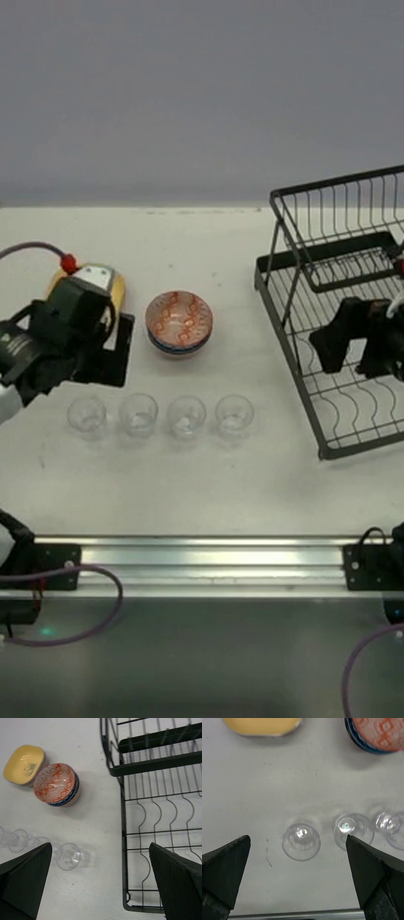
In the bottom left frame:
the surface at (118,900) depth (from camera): 38 cm
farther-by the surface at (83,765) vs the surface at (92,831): 7 cm
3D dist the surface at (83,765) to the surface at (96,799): 13 cm
